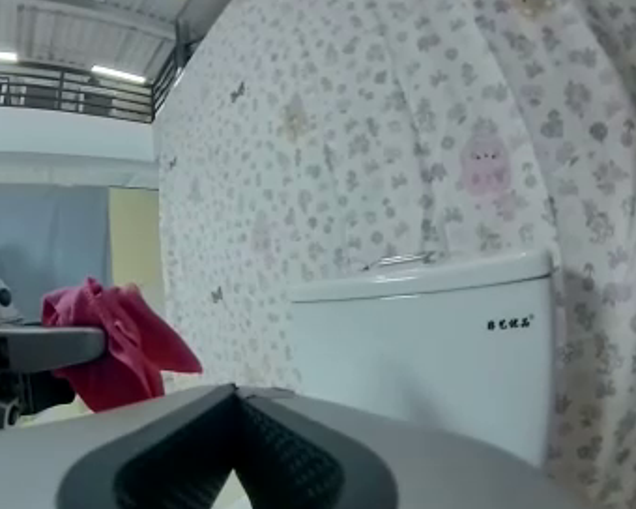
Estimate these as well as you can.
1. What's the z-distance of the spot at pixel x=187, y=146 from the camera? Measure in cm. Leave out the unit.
111.6
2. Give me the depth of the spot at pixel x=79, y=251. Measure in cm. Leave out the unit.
184.4
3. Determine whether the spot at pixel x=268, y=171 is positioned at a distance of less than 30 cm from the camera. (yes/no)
No.
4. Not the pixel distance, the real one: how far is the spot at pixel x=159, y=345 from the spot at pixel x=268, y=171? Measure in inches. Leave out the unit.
27.0
